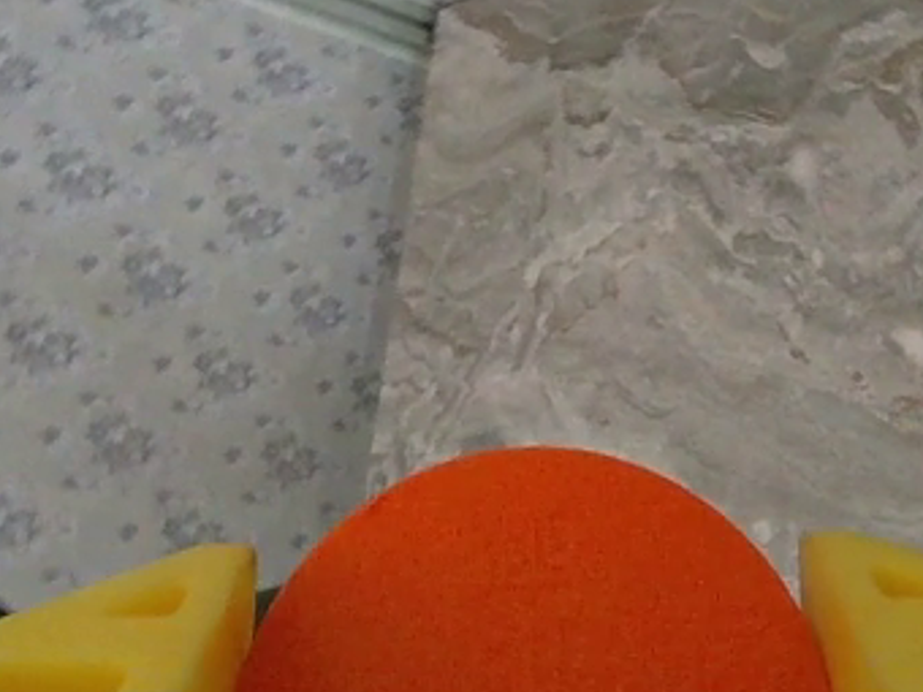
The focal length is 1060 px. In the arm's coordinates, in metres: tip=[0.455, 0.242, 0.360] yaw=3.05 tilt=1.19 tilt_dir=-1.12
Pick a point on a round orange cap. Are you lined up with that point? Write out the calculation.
Round orange cap: pixel (536, 652)
Going straight down, the gripper lands at: (523, 592)
Gap right in the picture ≈ 0.011 m
Gap up in the picture ≈ -0.006 m
Picture right, in the arm's axes = (cos(yaw), sin(yaw)) = (cos(3.05), sin(3.05)) = (-0.996, 0.091)
Picture up, in the arm's axes = (-sin(yaw), cos(yaw)) = (-0.091, -0.996)
Move = gap right × picture right + gap up × picture up = 0.011 × (-0.996, 0.091) + (-0.006) × (-0.091, -0.996) = (-0.010, 0.007) m
Goal = tip + move = (0.455, 0.242) + (-0.010, 0.007) = (0.445, 0.249) m
Distance to move = √((-0.010)² + 0.007²) = 0.012 m
Lined up (within 0.02 m)? 0.012 < 0.02, so yes
